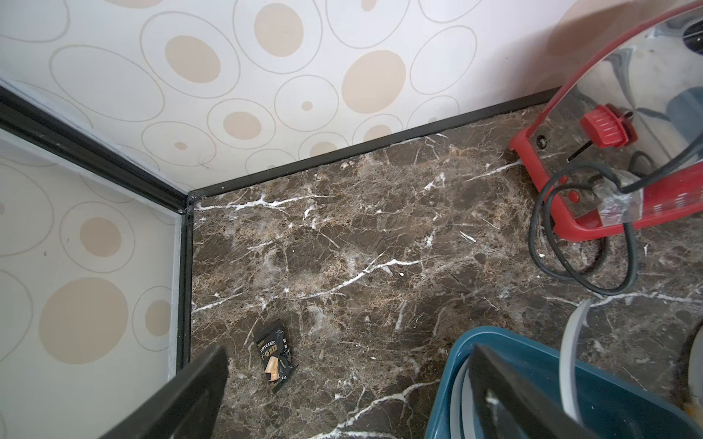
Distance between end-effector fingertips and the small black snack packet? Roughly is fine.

31 cm from the fingertips.

